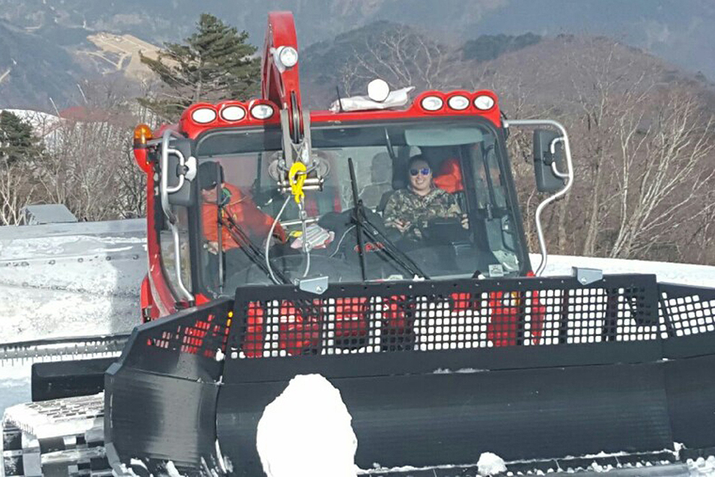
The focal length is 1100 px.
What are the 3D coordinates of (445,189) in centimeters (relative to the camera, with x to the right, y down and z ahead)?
(42, -23, 519)

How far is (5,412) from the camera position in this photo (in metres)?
4.47

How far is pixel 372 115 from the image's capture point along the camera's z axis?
526 cm

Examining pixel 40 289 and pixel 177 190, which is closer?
pixel 177 190

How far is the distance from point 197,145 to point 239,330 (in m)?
1.36

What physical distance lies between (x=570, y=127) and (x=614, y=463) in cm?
2504

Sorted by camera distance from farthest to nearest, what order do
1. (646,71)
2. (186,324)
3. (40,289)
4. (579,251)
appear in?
(646,71), (579,251), (40,289), (186,324)

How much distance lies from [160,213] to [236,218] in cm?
110

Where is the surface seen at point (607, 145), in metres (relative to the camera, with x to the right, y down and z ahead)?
(6.35, -2.36, 27.89)

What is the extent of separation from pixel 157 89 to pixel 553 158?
33477mm

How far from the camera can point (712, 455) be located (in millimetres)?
4211

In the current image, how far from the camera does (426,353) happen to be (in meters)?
4.19

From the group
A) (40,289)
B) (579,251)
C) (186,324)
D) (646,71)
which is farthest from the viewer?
(646,71)

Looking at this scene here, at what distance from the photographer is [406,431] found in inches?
163

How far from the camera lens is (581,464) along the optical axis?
161 inches

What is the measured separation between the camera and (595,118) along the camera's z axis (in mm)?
28156

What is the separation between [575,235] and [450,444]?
2414 centimetres

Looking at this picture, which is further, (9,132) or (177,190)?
(9,132)

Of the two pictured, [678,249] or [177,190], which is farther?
[678,249]

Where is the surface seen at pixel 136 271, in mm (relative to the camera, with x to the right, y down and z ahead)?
(-1841, 276, 9148)

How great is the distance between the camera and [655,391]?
434 centimetres

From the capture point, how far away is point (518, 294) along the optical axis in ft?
14.1

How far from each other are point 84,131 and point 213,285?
30651mm
